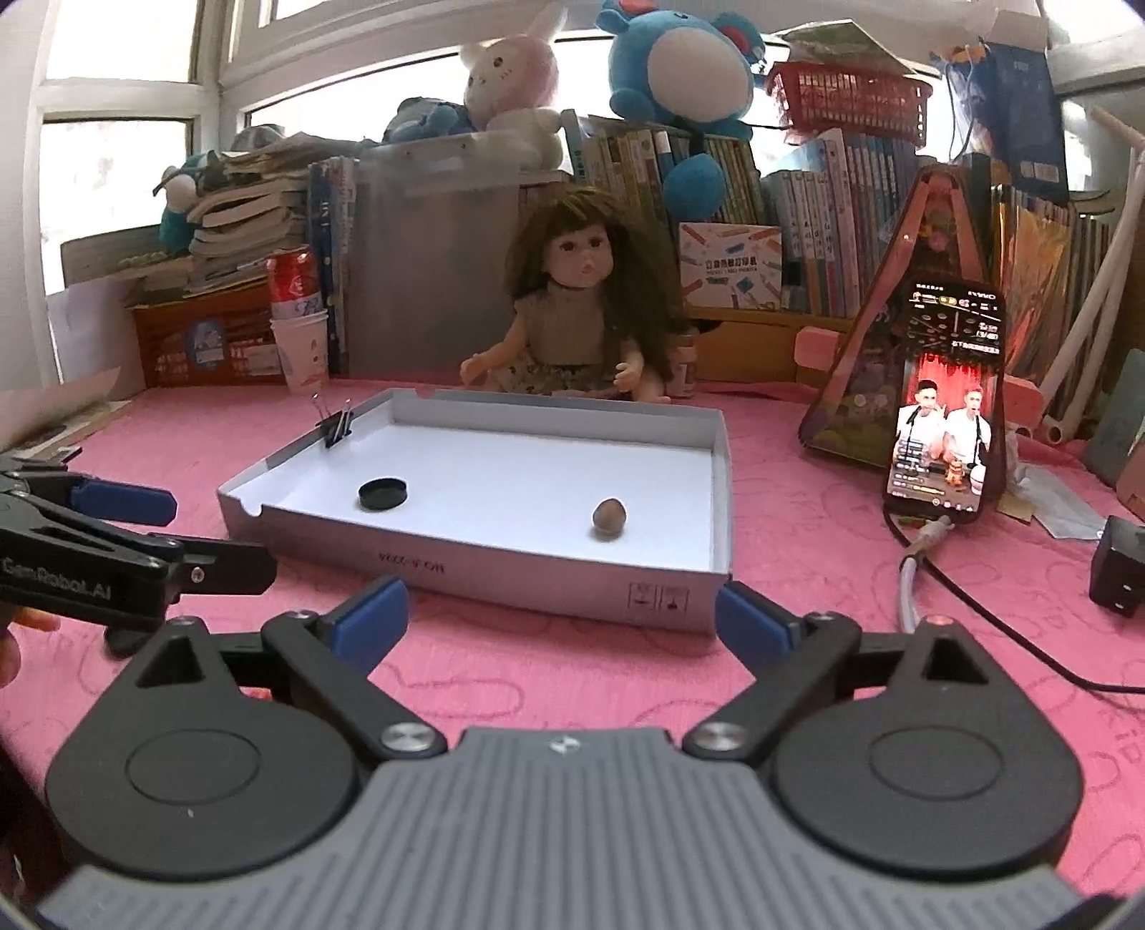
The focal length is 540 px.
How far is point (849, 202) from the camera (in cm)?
51.1
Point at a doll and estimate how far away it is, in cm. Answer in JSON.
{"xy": [594, 288], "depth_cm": 51.3}
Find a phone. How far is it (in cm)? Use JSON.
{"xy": [952, 347], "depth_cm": 29.6}
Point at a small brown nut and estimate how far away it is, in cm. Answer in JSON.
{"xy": [610, 518], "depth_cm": 31.3}
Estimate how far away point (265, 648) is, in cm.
7.6
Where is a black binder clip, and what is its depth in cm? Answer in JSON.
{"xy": [335, 424], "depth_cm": 40.2}
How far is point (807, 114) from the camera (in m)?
0.501
